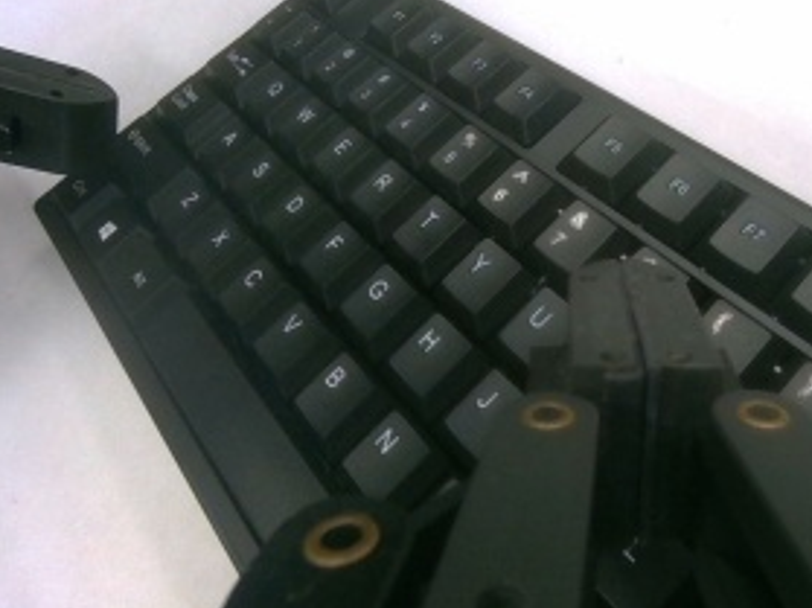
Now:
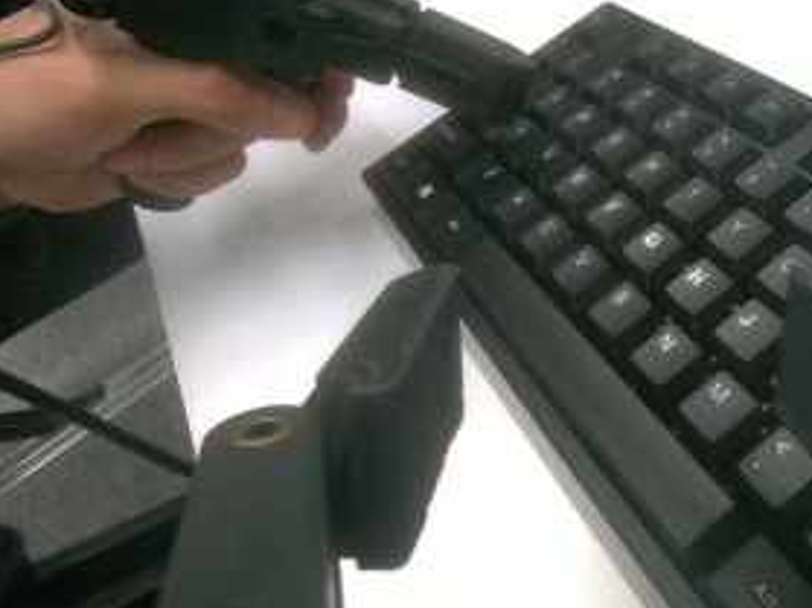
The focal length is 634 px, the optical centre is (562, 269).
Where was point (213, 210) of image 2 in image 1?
out of view
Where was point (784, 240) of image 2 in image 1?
[534, 280]
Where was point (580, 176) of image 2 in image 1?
[297, 200]
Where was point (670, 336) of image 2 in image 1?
[392, 430]
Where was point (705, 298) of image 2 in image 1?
[438, 370]
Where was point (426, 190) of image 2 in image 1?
[108, 229]
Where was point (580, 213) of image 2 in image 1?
[294, 255]
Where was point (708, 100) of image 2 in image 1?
[455, 85]
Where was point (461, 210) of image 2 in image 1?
[151, 257]
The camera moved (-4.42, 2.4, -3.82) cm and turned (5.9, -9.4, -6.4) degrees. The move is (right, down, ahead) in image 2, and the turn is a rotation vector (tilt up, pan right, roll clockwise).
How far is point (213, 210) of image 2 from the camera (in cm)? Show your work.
Same point in image 1: out of view, so can't triangulate
Depth by eye: about 28.6 cm
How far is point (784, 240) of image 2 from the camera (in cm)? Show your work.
Same point in image 1: (534, 280)
Lens distortion: small
Without the rotation = (534, 280) rotated by (-5.9, 9.4, 6.4) degrees = (634, 349)
Shift in x = 634 - 784 = -150 px
Pixels from centre = 634 - 562 = 72 px
Depth = (focal length * move right - pixels from centre * move ahead) / shift = (634 * (-4.42) - 72 * (-3.82)) / (-150) = (-2802.28 - (-275.04)) / (-150) = -2527.24 / (-150) = 16.8 cm
